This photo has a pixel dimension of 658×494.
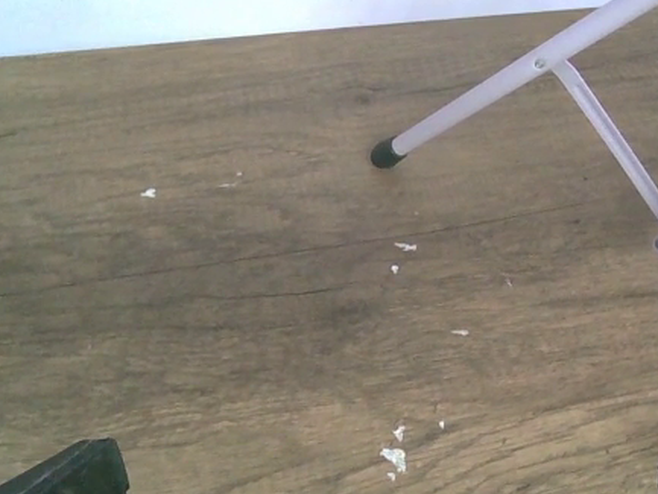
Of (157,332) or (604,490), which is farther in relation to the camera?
(157,332)

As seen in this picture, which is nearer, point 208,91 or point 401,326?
point 401,326

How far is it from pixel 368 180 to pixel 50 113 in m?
0.254

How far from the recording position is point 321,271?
1.287 ft

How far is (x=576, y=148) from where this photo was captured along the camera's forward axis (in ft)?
1.455

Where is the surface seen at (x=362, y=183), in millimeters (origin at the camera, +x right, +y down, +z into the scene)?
(25, -46, 431)

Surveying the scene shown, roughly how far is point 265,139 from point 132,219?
0.113 metres

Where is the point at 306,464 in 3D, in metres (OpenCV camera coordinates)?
(-0.012, 0.118, 0.324)

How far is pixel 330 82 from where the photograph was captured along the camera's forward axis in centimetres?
49.2

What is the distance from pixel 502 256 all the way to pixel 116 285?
0.826 feet

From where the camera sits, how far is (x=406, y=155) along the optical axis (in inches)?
16.47

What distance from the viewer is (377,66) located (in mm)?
501

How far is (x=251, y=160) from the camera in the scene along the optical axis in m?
0.447

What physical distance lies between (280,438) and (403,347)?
0.293ft

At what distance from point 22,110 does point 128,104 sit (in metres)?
0.080

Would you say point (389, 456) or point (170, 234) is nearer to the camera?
point (389, 456)

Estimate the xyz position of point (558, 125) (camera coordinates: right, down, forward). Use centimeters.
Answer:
(18.2, -9.7, 45.7)

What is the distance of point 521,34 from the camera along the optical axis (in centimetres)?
52.2

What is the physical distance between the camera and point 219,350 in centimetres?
36.4

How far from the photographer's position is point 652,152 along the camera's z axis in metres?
0.439

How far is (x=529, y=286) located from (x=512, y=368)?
0.060 m

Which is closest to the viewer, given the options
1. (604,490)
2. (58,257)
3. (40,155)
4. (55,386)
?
(604,490)

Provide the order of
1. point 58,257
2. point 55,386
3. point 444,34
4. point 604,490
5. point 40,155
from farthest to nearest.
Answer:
point 444,34 > point 40,155 > point 58,257 > point 55,386 > point 604,490
